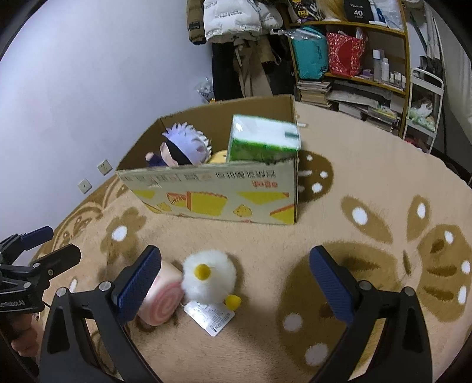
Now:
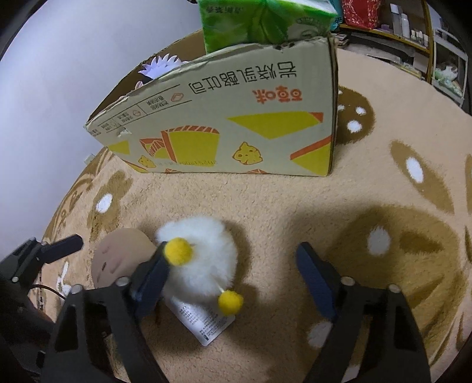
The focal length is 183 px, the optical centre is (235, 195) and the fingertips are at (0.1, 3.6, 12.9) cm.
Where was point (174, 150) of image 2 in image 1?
[192, 203]
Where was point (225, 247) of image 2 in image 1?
[229, 269]
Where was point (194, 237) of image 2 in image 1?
[210, 263]
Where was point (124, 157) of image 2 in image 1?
[144, 200]
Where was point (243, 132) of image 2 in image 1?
[242, 199]
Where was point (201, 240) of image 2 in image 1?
[215, 265]
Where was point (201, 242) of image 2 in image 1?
[215, 266]
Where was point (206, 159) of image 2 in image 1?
[214, 211]
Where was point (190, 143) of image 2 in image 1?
[206, 202]
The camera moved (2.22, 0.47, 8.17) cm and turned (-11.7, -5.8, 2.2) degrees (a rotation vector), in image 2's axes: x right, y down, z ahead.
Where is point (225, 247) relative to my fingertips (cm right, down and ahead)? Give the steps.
Same point in image 1: (229, 269)
Lens distortion: small
With the camera's turn undone = (229, 269) rotated by (11.7, 5.8, -2.2) degrees = (249, 228)
Disparity in x = 249 - 225 = 24 px
Pixels from centre = 249 - 235 = 14 px
Depth = (focal length * move right - pixels from centre * move ahead) / disparity = (183 * 2.22 - 14 * 8.17) / 24 = (406.26 - 114.38) / 24 = 291.88 / 24 = 12.2 cm
Right of the camera = (x - centre x) * depth / focal length = (225 - 235) * 12.2 / 183 = -0.7 cm
Down from the camera = (y - centre y) * depth / focal length = (247 - 195) * 12.2 / 183 = 3.5 cm
Offset = (right, down, depth) - fingertips = (-0.7, 3.5, 12.2) - (0.1, 3.6, 12.9) = (-0.8, -0.1, -0.7) cm
Between the fingers? yes
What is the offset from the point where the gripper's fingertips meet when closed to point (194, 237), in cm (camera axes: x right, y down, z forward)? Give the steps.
Same point in image 1: (210, 263)
Lens distortion: small
With the camera's turn undone = (210, 263) rotated by (11.7, 5.8, -2.2) degrees = (231, 223)
Disparity in x = 231 - 194 = 37 px
Pixels from centre = 231 - 235 = -4 px
Depth = (focal length * move right - pixels from centre * move ahead) / disparity = (183 * 2.22 - (-4) * 8.17) / 37 = (406.26 - (-32.68)) / 37 = 438.94 / 37 = 11.9 cm
Right of the camera ≈ -2.8 cm
Down from the camera ≈ 2.8 cm
Offset = (right, down, depth) - fingertips = (-2.8, 2.8, 11.9) - (0.1, 3.6, 12.9) = (-2.9, -0.8, -1.0) cm
Between the fingers? maybe
